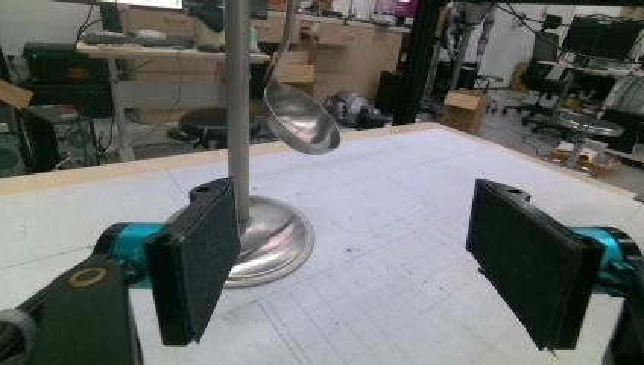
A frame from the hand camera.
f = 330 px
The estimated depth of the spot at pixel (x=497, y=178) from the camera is 21 in.
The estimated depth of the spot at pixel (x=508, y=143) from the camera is 113 in.
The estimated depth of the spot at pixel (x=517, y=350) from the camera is 9 in.
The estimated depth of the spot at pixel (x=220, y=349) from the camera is 9 in.
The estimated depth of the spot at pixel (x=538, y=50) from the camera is 134 in.
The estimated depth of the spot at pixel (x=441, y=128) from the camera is 30 in.
